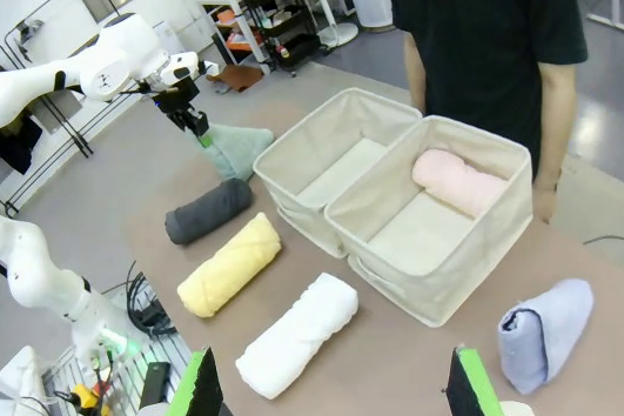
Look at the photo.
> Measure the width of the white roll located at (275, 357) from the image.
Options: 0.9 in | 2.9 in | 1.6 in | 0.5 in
2.9 in
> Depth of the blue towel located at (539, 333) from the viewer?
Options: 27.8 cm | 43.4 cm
43.4 cm
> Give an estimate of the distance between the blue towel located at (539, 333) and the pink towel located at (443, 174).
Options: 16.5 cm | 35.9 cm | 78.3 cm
35.9 cm
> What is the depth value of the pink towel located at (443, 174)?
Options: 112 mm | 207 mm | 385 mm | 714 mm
714 mm
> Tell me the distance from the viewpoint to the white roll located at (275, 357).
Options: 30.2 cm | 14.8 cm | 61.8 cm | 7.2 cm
61.8 cm
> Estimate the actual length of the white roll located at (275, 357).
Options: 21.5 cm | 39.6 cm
21.5 cm
